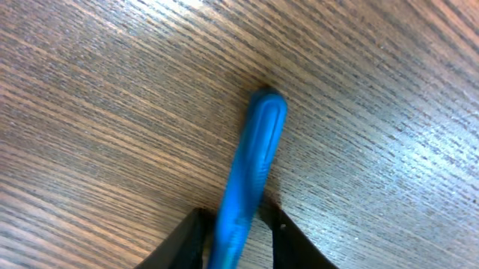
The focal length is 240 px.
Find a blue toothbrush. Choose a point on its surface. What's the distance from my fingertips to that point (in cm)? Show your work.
Where the fingertips would meet: pixel (237, 221), depth ≈ 9.5 cm
Blue toothbrush: pixel (268, 107), depth ≈ 6.8 cm
Ahead = object depth - fingertip depth = 6.8 - 9.5 = -2.7 cm
Right of the fingertips ≈ 0.9 cm
Down from the fingertips ≈ -4.1 cm
Distance = √(ahead² + right² + down²) = √((-2.7)² + 0.9² + (-4.1)²) = 5.0 cm
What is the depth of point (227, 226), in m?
0.084
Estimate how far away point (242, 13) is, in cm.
6.6
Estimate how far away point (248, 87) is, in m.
0.074
